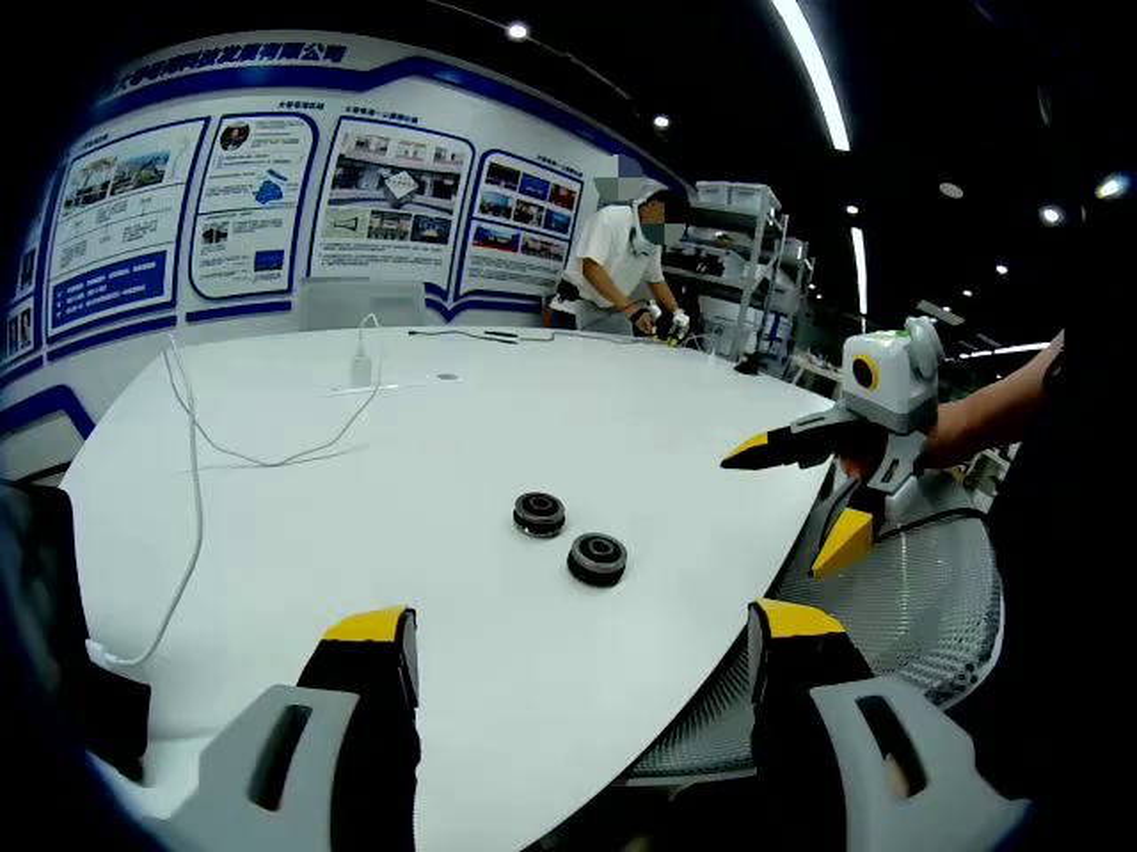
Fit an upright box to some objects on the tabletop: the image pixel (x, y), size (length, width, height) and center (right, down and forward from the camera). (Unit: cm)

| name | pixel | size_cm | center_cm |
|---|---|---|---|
| black round wheel | [596, 560] | [4.0, 3.5, 2.1] | [2.0, 10.1, 26.5] |

